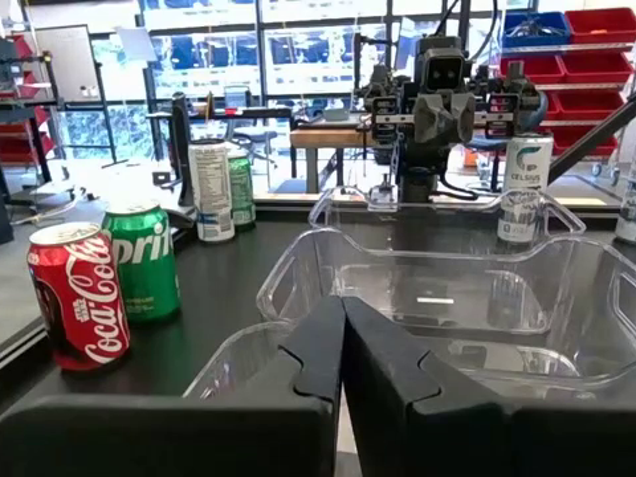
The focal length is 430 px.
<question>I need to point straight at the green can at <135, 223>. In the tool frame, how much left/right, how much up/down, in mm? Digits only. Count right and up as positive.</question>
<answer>-173, -68</answer>
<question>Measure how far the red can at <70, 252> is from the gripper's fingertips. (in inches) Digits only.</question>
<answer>11.9</answer>
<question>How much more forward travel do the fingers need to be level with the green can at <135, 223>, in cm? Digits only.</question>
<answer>29.8</answer>
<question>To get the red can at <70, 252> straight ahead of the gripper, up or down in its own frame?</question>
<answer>down</answer>
